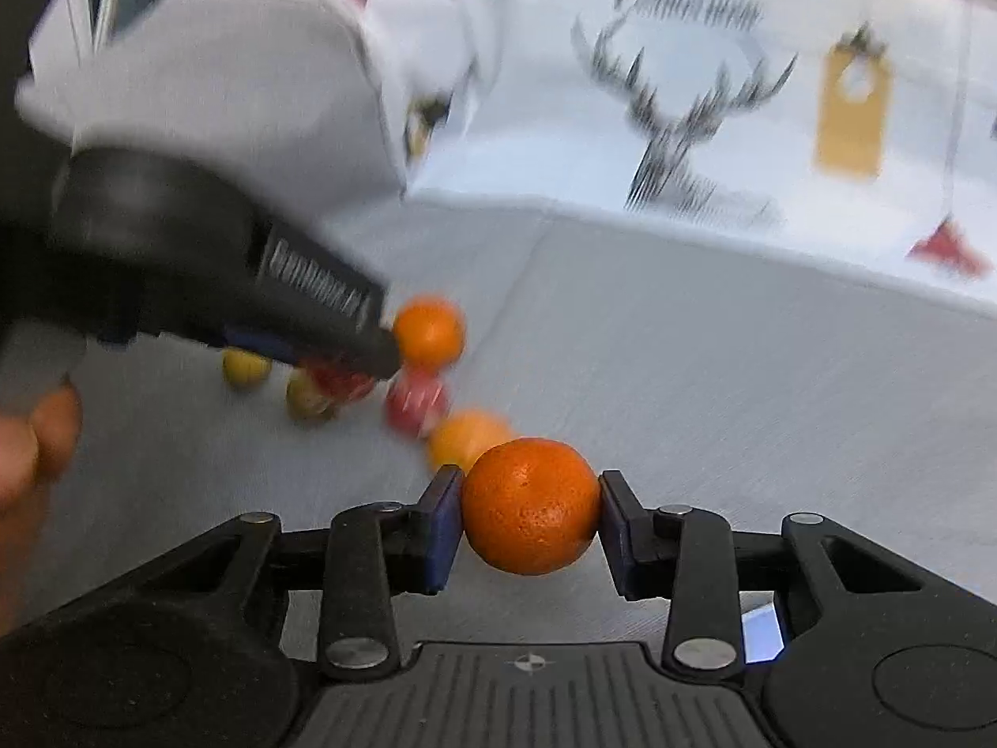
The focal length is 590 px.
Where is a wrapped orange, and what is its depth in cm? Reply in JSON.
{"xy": [466, 439], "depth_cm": 23.7}
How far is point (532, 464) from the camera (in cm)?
12.8
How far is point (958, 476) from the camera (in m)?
0.247
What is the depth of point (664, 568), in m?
0.094
